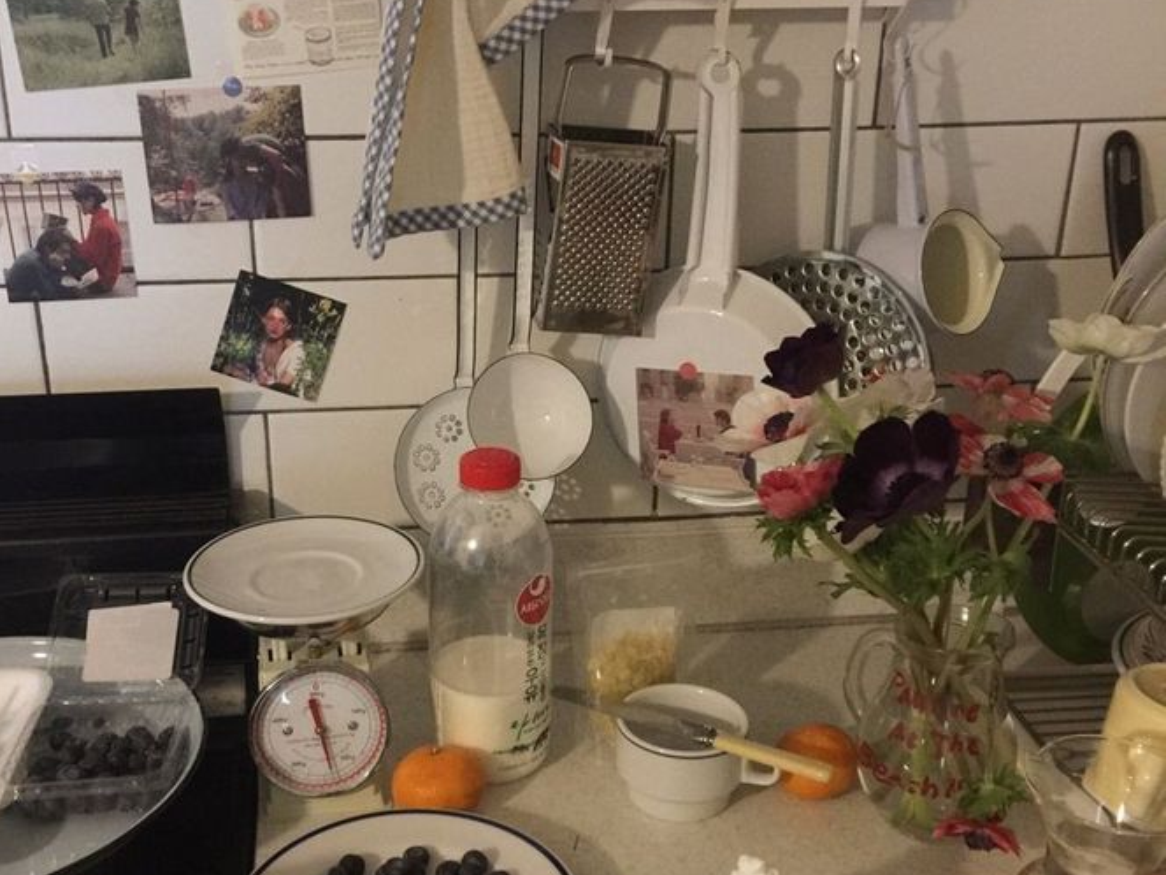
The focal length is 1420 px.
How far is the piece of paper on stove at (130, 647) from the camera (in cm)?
112.5
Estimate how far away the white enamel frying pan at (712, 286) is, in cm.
116.2
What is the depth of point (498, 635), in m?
1.105
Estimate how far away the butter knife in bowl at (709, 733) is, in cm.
106.0
